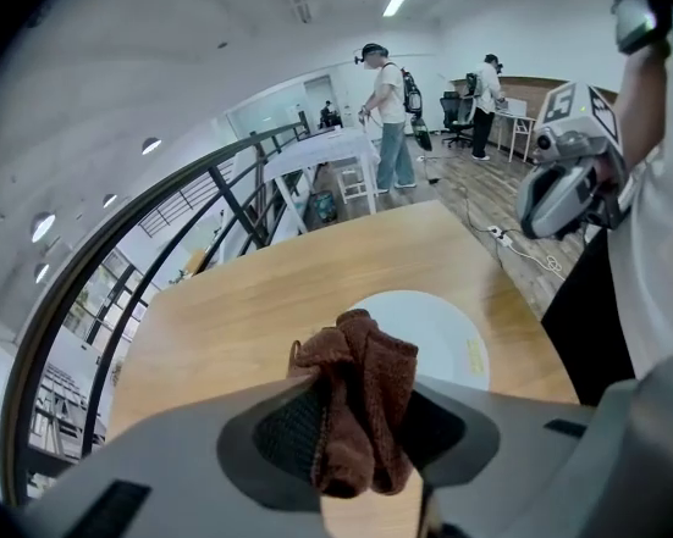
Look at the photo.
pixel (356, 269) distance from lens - 257 millimeters
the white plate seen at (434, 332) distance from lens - 156 millimeters
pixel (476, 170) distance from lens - 1918 millimeters
